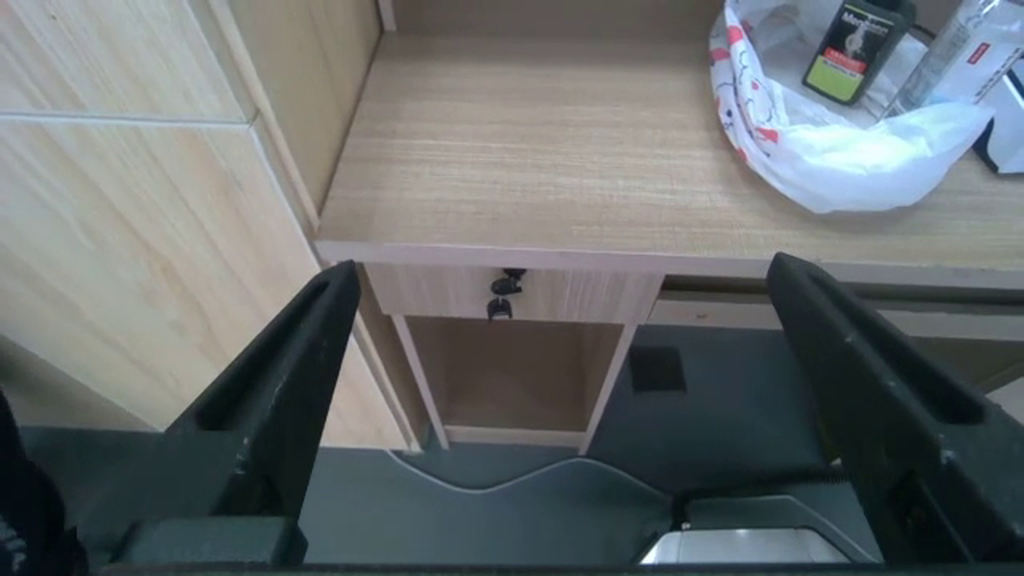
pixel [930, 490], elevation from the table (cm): 27.5
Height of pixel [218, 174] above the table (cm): 6.2
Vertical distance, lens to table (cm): 35.3
